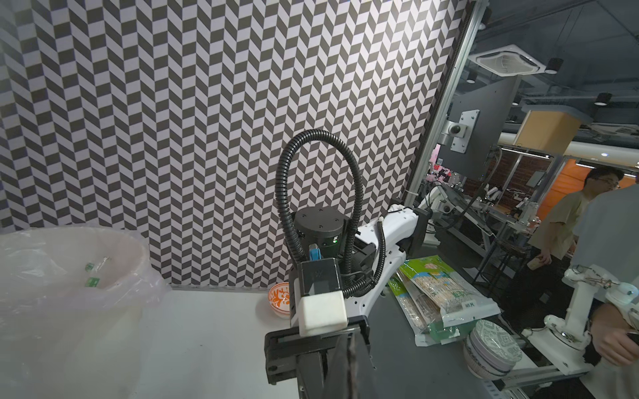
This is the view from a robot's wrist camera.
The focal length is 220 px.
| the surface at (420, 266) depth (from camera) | 80 cm |
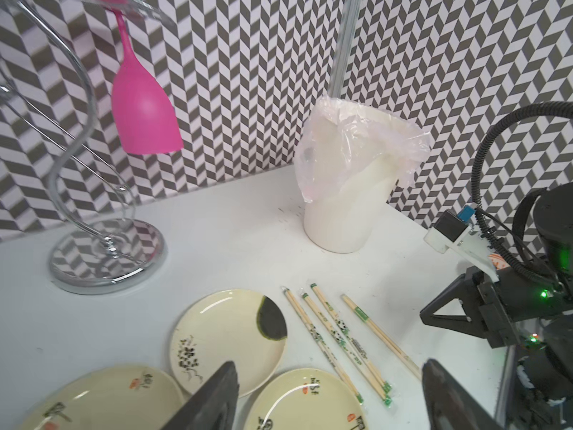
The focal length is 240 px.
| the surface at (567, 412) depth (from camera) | 27 cm |
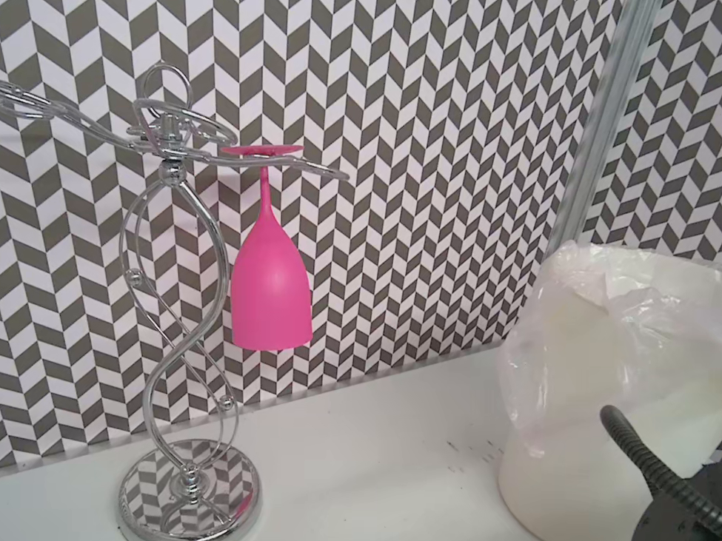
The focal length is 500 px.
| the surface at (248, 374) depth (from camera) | 63 cm |
